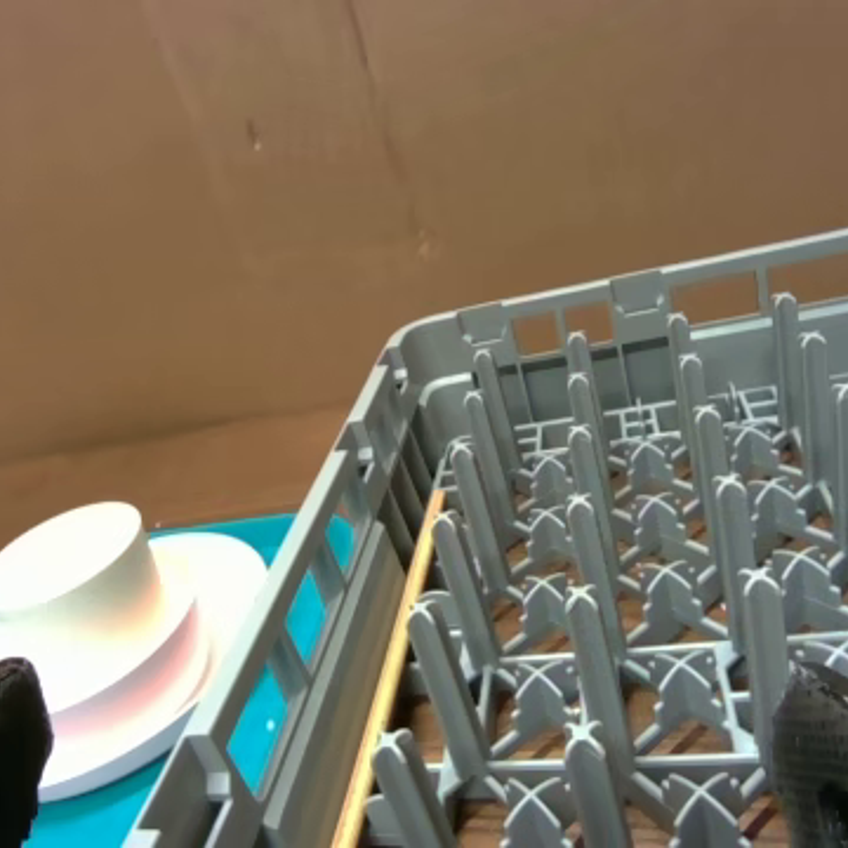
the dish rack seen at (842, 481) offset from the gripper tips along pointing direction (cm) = 21.2
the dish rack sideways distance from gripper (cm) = right by 18.3
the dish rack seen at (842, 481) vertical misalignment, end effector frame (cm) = down by 8.6
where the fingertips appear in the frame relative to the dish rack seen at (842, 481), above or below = below
